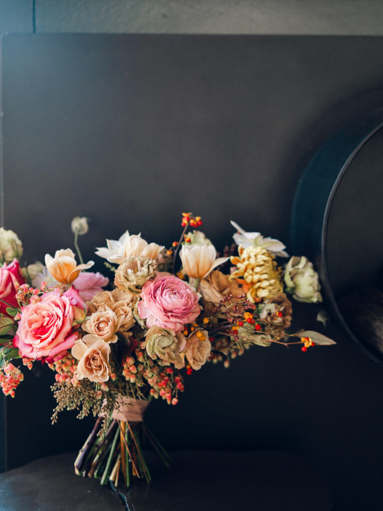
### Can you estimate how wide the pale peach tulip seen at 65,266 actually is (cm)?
About 5.1 centimetres.

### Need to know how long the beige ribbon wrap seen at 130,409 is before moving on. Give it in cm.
My estimate is 4.6 centimetres.

